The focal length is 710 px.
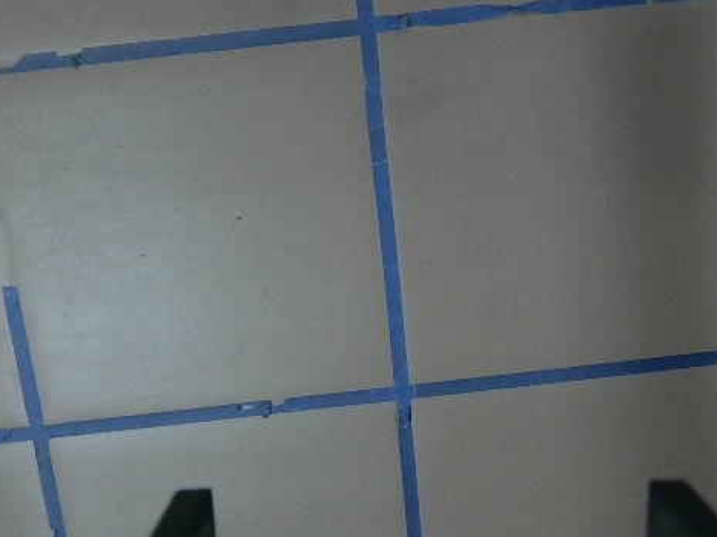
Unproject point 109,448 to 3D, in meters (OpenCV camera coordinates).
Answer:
(-0.169, 0.123, 0.494)

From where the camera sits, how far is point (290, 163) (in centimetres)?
45.2

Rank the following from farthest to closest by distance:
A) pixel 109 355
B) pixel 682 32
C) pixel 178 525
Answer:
1. pixel 109 355
2. pixel 682 32
3. pixel 178 525

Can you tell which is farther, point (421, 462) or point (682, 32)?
point (421, 462)

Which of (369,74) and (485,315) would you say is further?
(485,315)

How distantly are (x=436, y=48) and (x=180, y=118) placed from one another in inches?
6.56

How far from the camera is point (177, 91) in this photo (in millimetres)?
442

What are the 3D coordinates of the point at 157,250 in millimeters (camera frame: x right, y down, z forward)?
(-130, -12, 464)

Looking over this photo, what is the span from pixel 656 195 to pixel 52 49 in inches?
15.47

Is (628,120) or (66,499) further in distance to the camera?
(66,499)

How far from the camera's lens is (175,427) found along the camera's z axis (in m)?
0.491

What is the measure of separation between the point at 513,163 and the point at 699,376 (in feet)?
0.651

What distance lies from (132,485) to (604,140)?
393mm

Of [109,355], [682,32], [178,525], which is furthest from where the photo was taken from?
[109,355]

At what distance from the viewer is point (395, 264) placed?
0.467m

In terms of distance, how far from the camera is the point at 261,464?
1.631 ft

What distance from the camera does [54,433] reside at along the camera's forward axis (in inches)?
19.34

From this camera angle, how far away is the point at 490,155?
1.481 feet

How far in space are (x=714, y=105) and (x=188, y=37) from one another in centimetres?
33.6

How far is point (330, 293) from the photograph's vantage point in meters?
0.471

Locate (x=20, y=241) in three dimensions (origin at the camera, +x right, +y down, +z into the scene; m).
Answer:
(-0.217, -0.017, 0.462)

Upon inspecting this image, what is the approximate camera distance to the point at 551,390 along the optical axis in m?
0.486

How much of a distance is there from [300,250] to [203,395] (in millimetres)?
119
